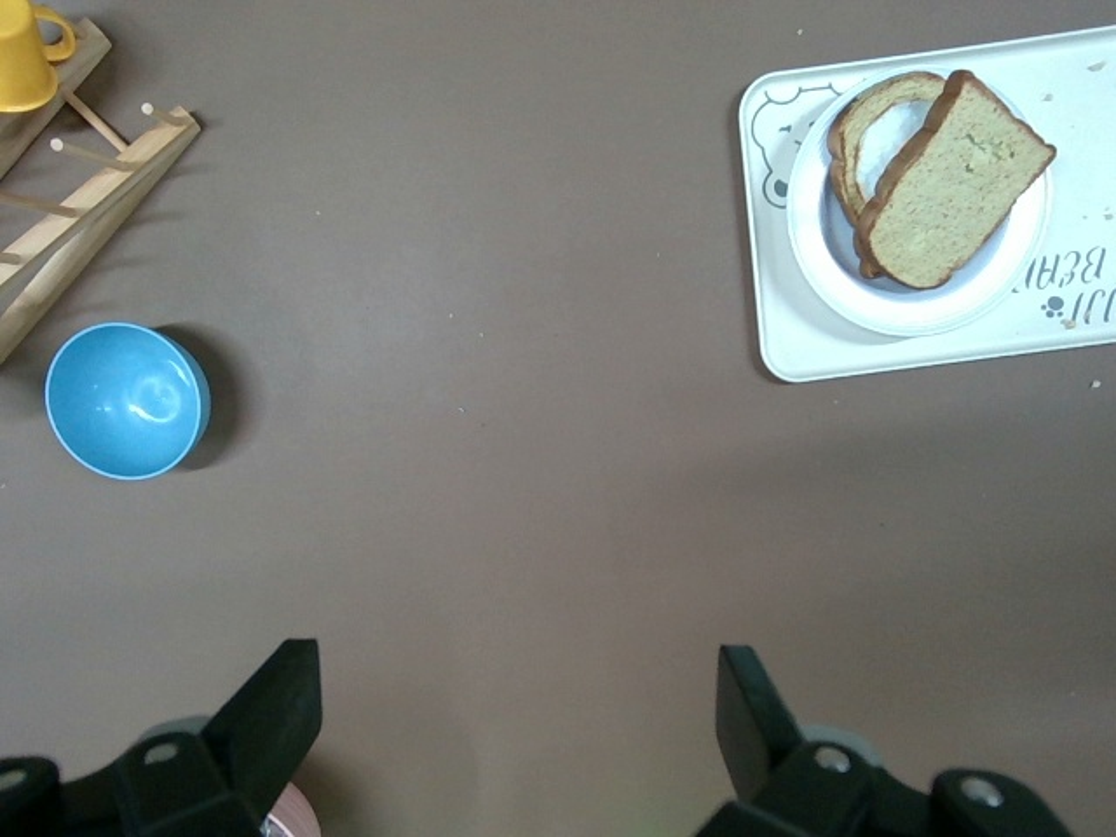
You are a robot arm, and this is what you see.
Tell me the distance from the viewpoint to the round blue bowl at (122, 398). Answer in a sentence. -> That's 617 millimeters.
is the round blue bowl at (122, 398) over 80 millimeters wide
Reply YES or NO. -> YES
